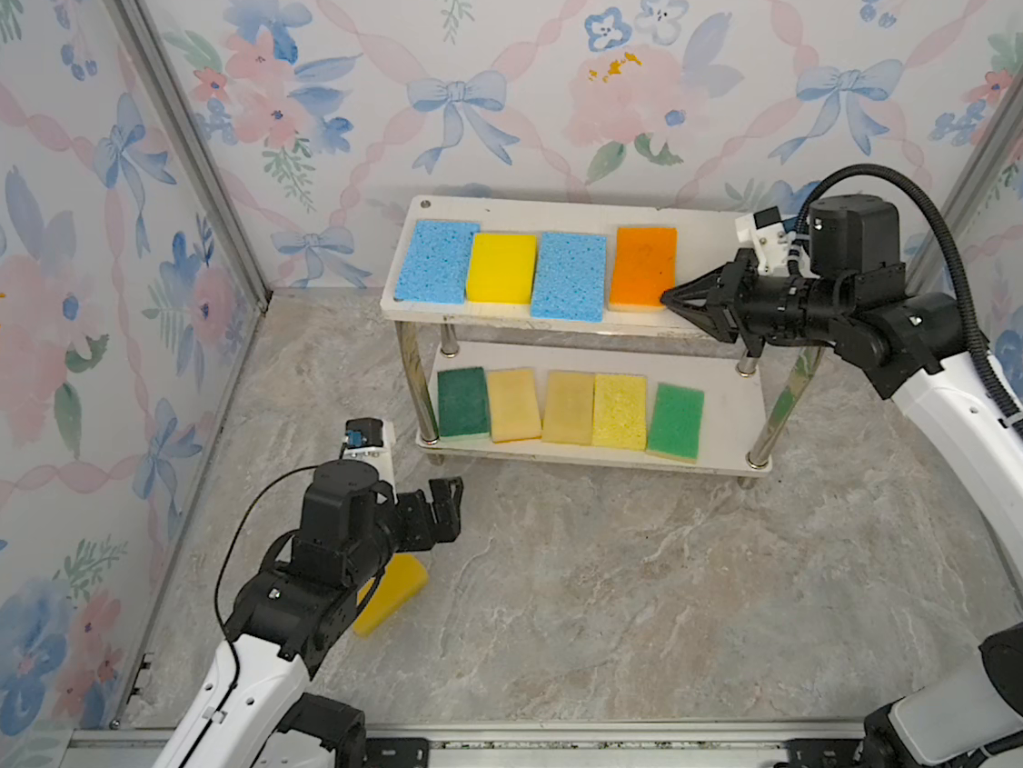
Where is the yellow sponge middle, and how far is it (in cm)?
(567, 419), 96.5 cm
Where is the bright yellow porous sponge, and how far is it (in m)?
(619, 403), 0.983 m
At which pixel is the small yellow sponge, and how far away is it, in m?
(501, 271), 0.745 m
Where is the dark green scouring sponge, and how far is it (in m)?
(461, 391), 0.994 m
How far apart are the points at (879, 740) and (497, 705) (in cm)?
41.2
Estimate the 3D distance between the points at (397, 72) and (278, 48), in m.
0.159
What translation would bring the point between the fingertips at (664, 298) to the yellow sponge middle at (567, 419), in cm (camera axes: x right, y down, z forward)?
-9.5, 14.8, 24.7
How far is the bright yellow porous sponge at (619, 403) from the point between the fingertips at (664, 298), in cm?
29.4
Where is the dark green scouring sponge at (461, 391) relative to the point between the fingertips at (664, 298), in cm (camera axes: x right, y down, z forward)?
-24.9, 10.9, 27.7
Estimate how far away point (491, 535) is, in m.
0.938
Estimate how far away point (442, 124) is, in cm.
101.9
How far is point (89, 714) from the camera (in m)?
0.800
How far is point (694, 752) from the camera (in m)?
0.780
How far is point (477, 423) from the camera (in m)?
0.950
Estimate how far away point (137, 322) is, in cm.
91.2
